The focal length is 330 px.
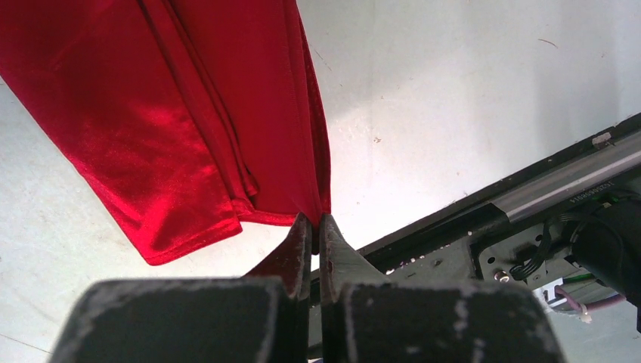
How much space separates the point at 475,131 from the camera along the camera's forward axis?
0.214 metres

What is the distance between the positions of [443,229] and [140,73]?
22.6 centimetres

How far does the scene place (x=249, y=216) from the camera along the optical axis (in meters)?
0.204

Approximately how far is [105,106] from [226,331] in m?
0.180

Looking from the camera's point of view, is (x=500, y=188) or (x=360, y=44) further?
(x=500, y=188)

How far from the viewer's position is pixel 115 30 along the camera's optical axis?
0.155 meters

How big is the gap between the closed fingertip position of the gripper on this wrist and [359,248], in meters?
0.103

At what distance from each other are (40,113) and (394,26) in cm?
18.9

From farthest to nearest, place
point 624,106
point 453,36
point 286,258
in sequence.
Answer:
point 624,106 > point 453,36 > point 286,258

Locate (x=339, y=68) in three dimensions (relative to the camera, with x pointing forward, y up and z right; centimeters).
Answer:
(18.3, 6.5, 0.9)

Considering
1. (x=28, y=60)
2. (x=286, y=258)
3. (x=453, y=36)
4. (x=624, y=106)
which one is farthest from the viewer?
(x=624, y=106)

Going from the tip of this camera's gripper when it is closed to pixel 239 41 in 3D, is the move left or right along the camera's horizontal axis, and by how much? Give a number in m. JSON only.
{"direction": "left", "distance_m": 0.039}

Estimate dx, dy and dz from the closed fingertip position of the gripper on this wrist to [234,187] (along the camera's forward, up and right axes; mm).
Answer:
(43, 15, -50)

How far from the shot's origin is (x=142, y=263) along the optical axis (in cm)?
21.4

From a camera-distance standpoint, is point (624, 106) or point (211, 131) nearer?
point (211, 131)

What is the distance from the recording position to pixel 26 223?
0.626ft

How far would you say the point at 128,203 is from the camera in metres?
0.183

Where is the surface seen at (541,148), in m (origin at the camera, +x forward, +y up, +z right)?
(0.228, 0.024, 0.155)

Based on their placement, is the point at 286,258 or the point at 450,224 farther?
the point at 450,224

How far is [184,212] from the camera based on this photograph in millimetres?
193

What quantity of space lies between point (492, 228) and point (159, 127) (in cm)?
23.9

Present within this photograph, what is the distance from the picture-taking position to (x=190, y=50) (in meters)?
0.163

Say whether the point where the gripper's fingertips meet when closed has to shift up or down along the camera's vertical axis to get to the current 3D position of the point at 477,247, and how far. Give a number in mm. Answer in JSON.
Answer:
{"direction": "down", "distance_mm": 32}

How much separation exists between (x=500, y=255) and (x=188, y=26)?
0.260m

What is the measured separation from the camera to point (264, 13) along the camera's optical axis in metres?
0.150

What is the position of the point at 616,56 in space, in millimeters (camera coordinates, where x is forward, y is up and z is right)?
(208, 82, 190)

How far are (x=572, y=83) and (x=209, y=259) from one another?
26.9cm
